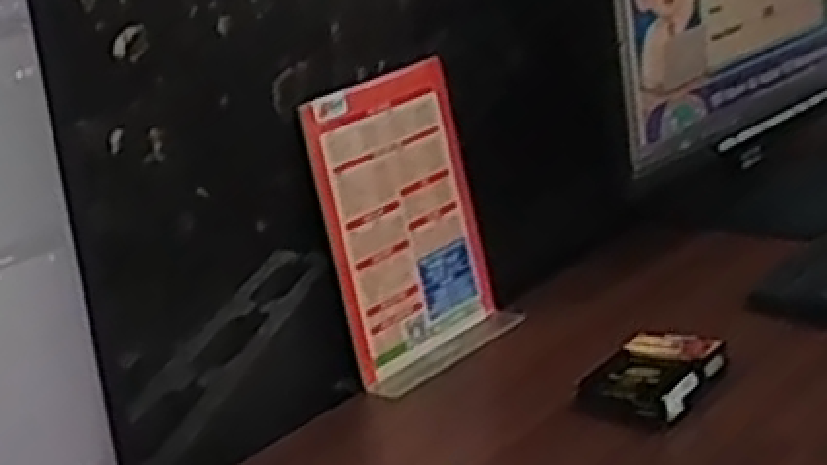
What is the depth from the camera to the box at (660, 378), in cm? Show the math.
Opposite edges: (576, 399), (725, 343)
Real size parallel to the image plane ≈ 10.5 cm
Size in the image = √((725 − 576)² + (399 − 343)²) = 159 px
Focal length ≈ 1200 px
Distance from the camera = focal length × real size / size in the image = 1200 × 10.5 / 159 = 79.2 cm
